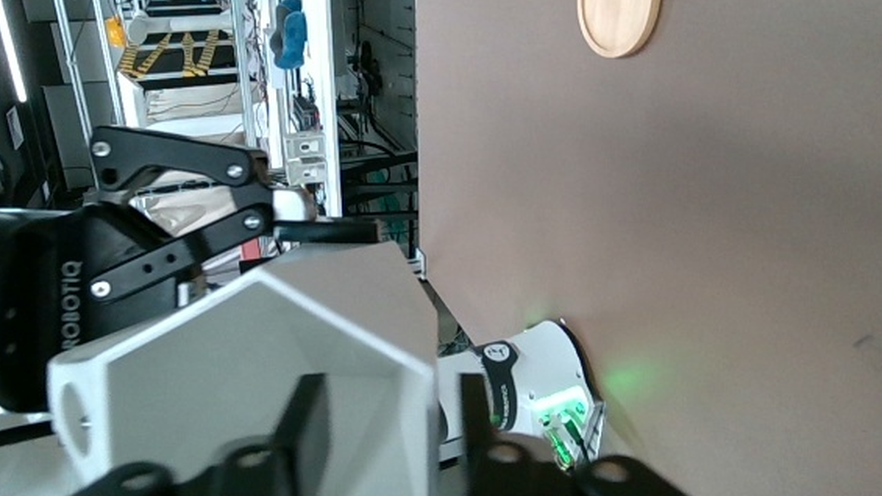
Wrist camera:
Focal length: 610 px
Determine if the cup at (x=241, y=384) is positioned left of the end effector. yes
